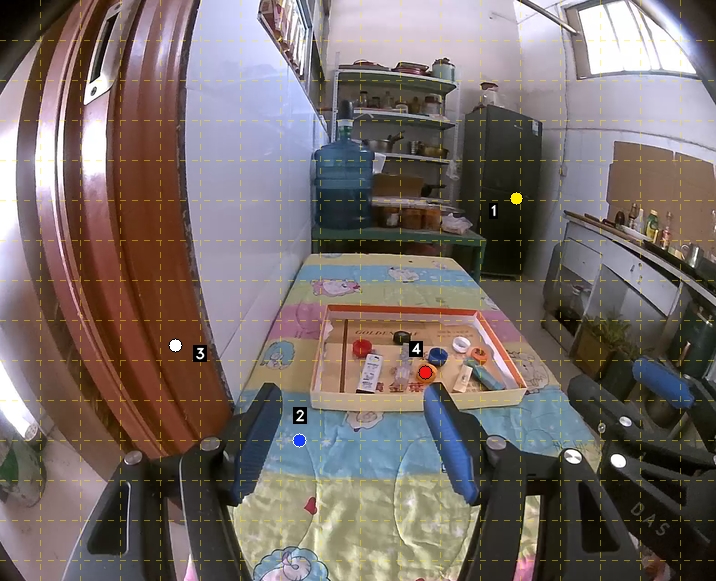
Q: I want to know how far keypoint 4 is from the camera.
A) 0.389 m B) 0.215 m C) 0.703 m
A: A
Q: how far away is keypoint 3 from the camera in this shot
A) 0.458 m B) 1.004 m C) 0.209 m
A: C
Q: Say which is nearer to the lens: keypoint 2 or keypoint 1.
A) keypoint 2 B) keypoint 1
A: A
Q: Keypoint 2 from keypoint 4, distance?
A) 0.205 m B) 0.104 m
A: A
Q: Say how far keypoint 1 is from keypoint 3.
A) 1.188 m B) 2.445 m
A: B
